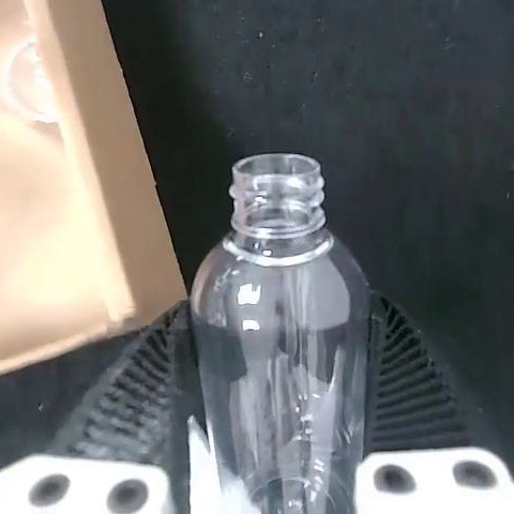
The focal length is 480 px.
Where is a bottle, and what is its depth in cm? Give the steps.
Position in the image: (280, 295)
Edges: (195, 334), (367, 334)
Apparent size = 367 - 195 = 172 px
True size ≈ 4.1 cm
Depth = focal length * true size / apparent size = 480 * 4.1 / 172 = 11.4 cm
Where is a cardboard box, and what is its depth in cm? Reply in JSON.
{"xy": [65, 261], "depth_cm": 18.7}
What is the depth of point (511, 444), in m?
0.16
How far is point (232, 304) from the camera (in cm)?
11.1
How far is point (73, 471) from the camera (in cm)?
7.8
